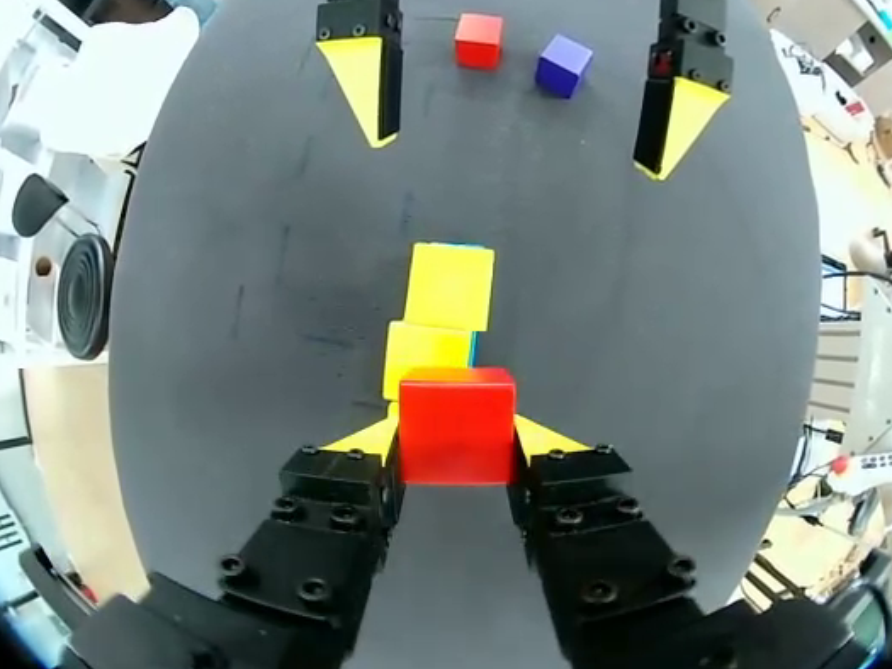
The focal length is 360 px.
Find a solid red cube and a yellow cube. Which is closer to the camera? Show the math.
Solid red cube: pixel (456, 408), depth ≈ 9.4 cm
Yellow cube: pixel (447, 275), depth ≈ 13.5 cm
Comparison: 9.4 < 13.5
Closer to the camera: solid red cube
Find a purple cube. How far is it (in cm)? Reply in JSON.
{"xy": [564, 60], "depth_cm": 20.1}
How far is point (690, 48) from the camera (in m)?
0.072
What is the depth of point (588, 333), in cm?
21.5
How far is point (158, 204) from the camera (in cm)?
24.0
